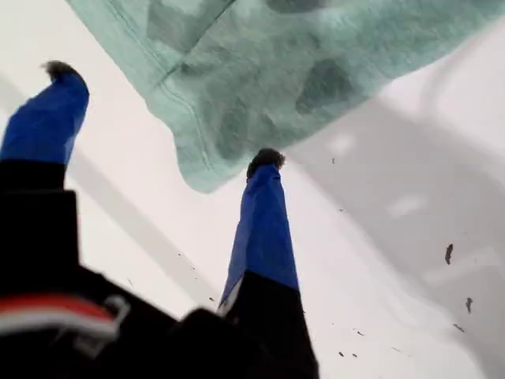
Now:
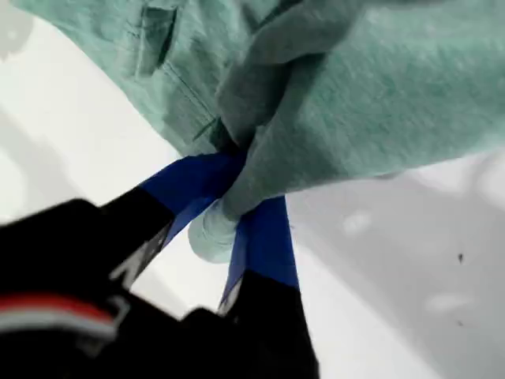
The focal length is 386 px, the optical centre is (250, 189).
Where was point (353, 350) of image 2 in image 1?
[298, 252]
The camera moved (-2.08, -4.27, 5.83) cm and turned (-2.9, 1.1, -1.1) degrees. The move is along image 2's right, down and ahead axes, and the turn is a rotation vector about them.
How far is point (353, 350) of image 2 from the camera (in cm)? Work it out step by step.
Same point in image 1: (298, 252)
Lens distortion: small
With the camera's turn undone = (298, 252) rotated by (2.9, -1.1, 1.1) degrees = (289, 233)
Parallax in y = 233 - 350 = -117 px
Pixels from centre = 233 - 189 = 44 px
Depth = (focal length * move down - pixels from centre * move ahead) / parallax = (386 * (-4.27) - 44 * 5.83) / (-117) = (-1648.22 - 256.52) / (-117) = -1904.74 / (-117) = 16.3 cm
